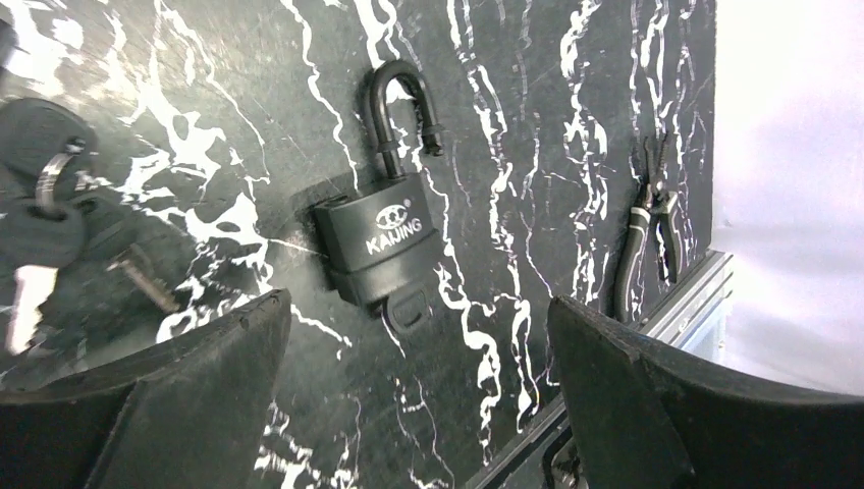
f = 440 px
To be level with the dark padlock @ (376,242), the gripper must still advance 1.9 inches.
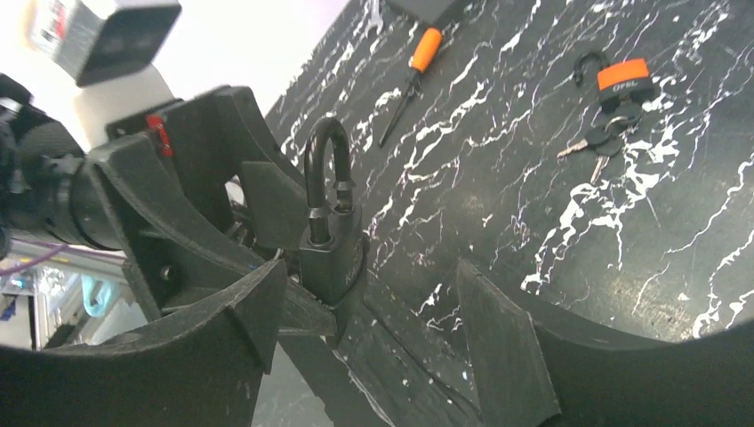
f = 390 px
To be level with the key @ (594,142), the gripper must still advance 8.5 inches.
